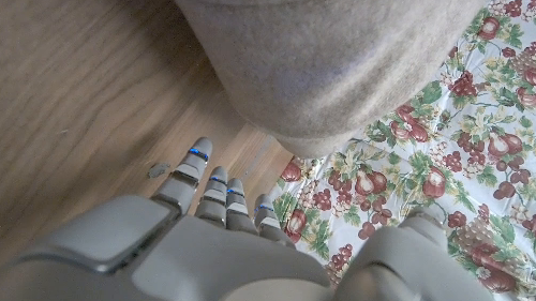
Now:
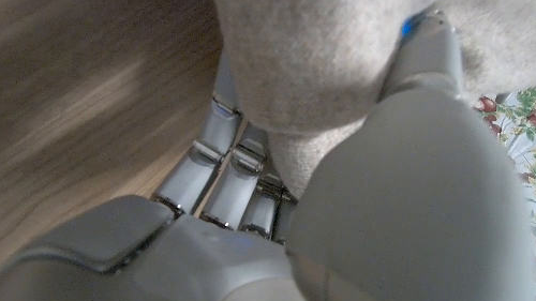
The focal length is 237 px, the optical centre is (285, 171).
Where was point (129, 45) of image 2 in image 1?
out of view
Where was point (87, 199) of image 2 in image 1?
[136, 111]
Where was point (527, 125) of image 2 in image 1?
[478, 41]
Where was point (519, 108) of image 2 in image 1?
[469, 27]
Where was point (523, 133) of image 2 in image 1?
[475, 48]
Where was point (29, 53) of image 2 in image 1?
out of view
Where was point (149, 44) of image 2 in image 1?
out of view
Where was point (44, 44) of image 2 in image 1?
out of view
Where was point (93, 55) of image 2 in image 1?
out of view
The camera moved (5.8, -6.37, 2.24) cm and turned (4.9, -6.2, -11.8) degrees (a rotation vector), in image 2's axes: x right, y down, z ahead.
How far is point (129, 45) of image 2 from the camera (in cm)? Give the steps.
Same point in image 1: out of view, so can't triangulate
Depth by eye ≈ 12.5 cm
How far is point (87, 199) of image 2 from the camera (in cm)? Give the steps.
Same point in image 1: (136, 111)
Lens distortion: small
Without the rotation = (136, 111) rotated by (-4.9, 6.2, 11.8) degrees = (184, 110)
Shift in x = 184 - 87 = 97 px
Pixels from centre = 184 - 285 = -101 px
Depth = (focal length · move right - pixels from centre · move ahead) / shift = (237 · 5.8 - (-101) · 2.24) / 97 = (1374.6 - (-226.24)) / 97 = 1600.84 / 97 = 16.5 cm
